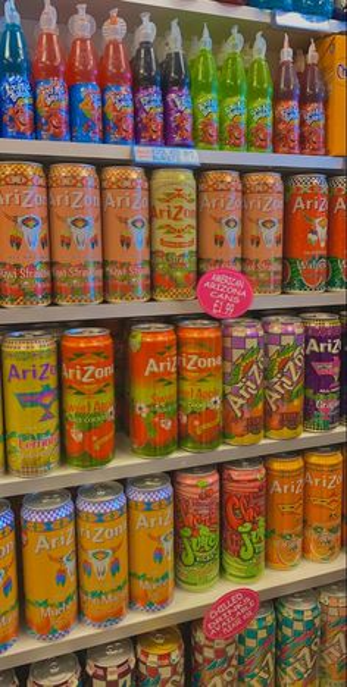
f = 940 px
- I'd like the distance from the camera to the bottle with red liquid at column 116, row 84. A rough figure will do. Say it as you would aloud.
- one hundred thirty-two centimetres
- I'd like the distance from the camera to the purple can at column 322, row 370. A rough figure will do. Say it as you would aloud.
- one hundred forty-six centimetres
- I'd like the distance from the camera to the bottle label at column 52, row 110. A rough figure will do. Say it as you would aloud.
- one hundred twenty-nine centimetres
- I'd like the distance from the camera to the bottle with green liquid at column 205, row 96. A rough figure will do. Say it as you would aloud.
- one hundred thirty-six centimetres
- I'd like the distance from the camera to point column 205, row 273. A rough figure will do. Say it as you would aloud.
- one hundred forty centimetres
